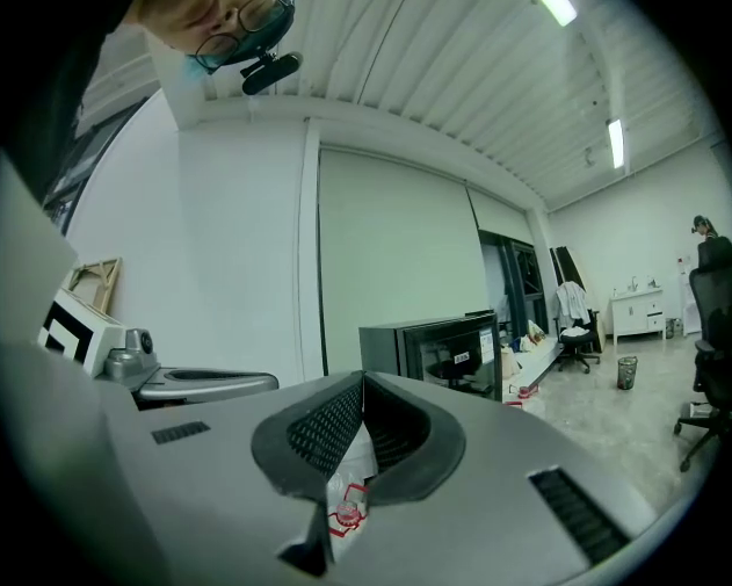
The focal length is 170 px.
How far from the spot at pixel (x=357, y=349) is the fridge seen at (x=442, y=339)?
Around 0.733 m.
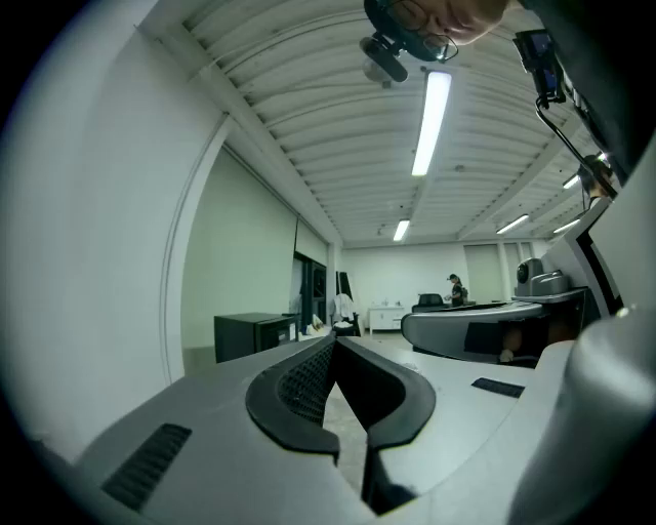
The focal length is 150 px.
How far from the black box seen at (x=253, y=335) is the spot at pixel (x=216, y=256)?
Around 0.871 m.
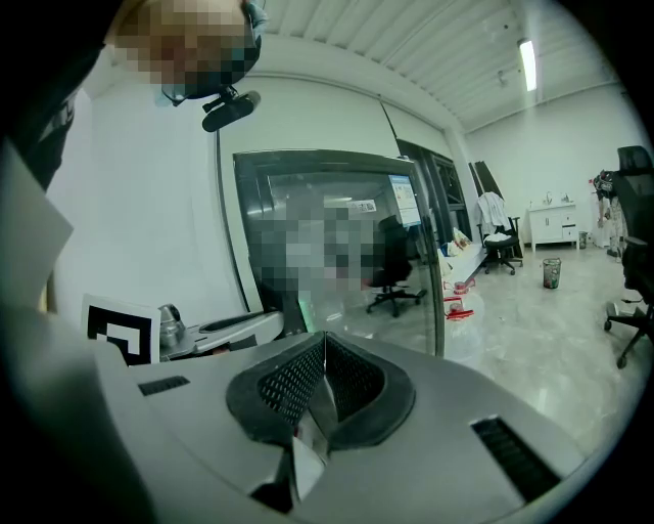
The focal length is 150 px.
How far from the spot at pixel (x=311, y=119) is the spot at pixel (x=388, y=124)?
Around 1.034 m.
